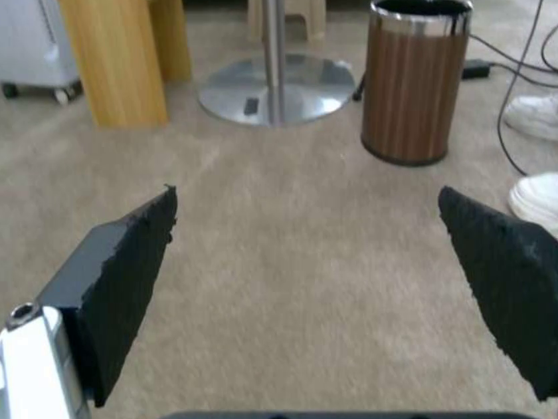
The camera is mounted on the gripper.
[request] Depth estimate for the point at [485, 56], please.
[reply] 128.2 centimeters
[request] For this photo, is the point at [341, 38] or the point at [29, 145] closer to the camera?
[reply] the point at [29, 145]
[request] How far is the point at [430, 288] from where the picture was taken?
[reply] 51.9 centimeters
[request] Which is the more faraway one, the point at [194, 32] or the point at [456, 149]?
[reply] the point at [194, 32]
